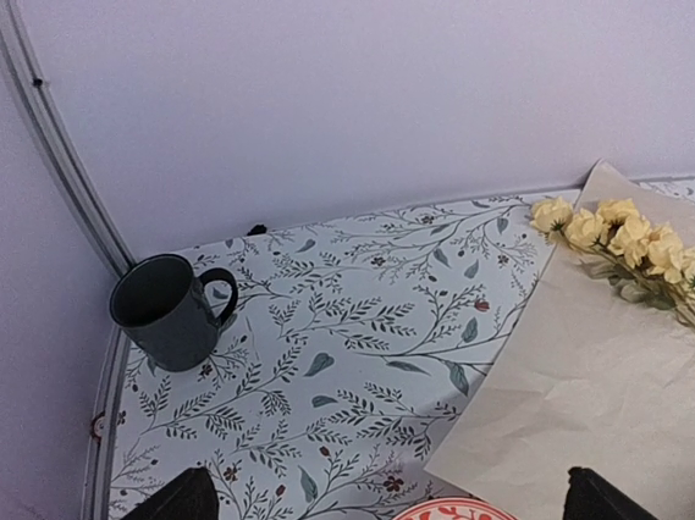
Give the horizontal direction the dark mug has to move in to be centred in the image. right
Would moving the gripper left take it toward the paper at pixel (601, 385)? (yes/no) No
